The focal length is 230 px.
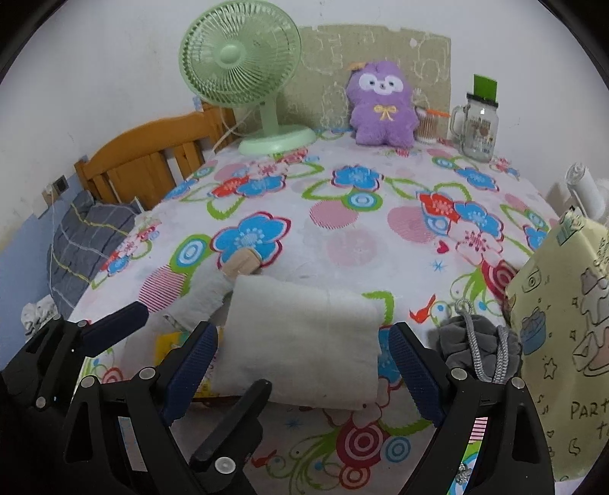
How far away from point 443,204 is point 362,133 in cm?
23.4

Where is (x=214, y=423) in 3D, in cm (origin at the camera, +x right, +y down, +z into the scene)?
(-5.6, 10.3, 11.5)

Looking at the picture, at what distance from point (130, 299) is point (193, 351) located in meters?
0.174

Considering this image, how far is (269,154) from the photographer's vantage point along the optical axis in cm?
41.7

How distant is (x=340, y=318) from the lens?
12.6 cm

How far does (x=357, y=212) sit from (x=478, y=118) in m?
0.363

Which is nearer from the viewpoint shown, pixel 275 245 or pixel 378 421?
pixel 378 421

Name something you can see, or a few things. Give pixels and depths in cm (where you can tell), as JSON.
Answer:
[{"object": "glass jar mug", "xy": [479, 126]}, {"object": "green desk fan", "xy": [243, 68], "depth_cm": 27.0}, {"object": "folded white towel", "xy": [300, 335], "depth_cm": 11.7}, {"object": "cotton-swab holder", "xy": [426, 127], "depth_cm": 39.4}, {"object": "yellow paper gift bag", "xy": [563, 324]}, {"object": "grey drawstring pouch", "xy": [475, 348], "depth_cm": 9.3}]

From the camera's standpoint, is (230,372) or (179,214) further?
(179,214)

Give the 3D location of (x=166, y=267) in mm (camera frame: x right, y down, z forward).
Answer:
(-146, 7, 222)

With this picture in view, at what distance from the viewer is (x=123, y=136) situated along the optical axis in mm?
565

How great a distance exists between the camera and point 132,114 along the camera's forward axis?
529 mm

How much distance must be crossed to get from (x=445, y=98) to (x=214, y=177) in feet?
1.811

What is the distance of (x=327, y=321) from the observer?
124mm

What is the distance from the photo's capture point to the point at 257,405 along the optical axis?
3.40 inches

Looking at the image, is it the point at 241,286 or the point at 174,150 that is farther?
the point at 174,150

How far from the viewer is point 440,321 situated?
0.148 metres

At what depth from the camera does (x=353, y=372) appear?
0.367 ft
